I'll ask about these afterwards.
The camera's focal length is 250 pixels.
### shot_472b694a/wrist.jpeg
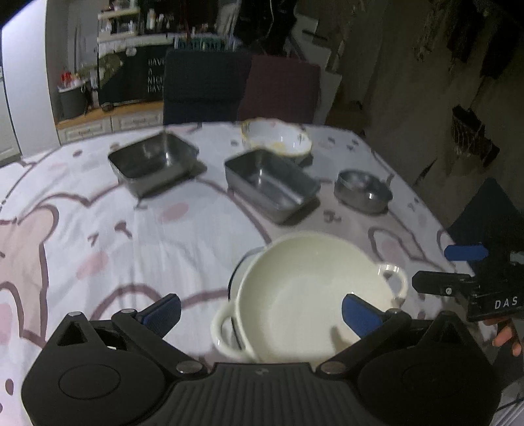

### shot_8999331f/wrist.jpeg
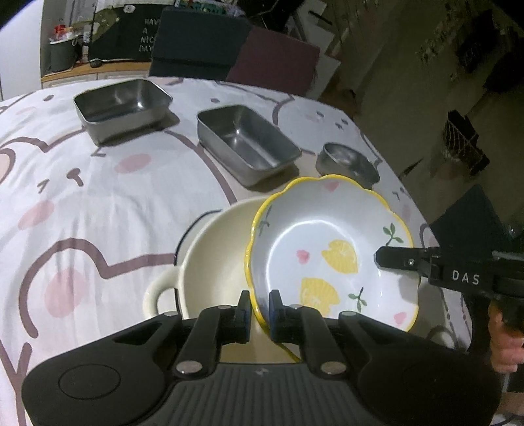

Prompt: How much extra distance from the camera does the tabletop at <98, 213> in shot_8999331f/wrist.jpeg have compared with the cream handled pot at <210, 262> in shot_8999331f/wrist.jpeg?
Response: approx. 0.031 m

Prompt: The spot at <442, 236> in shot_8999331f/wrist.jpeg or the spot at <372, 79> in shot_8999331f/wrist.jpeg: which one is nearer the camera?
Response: the spot at <442, 236> in shot_8999331f/wrist.jpeg

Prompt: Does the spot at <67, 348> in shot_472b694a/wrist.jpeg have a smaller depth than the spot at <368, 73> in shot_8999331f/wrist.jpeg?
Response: yes

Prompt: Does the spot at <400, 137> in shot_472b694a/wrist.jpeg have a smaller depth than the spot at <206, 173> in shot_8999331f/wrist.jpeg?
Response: no

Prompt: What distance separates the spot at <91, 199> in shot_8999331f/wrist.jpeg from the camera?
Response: approx. 0.227 m

